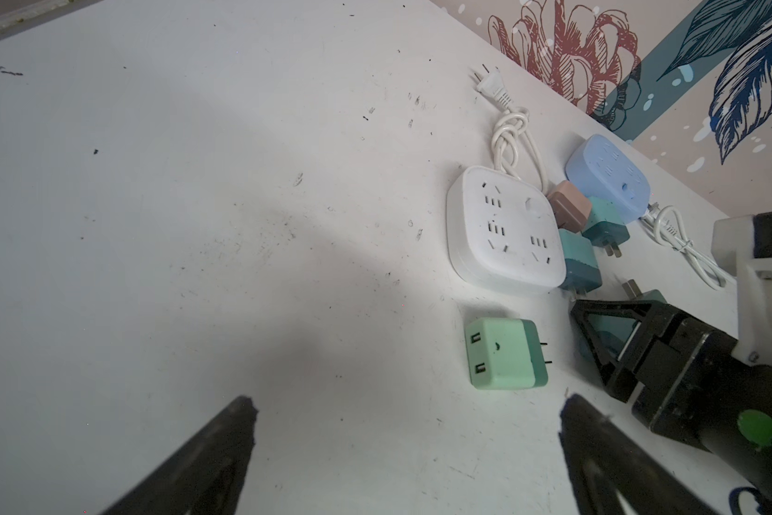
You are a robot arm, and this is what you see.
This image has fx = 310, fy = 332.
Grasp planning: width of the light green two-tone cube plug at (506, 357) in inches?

Just about 2.0in.

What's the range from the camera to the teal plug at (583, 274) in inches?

Approximately 10.7in.

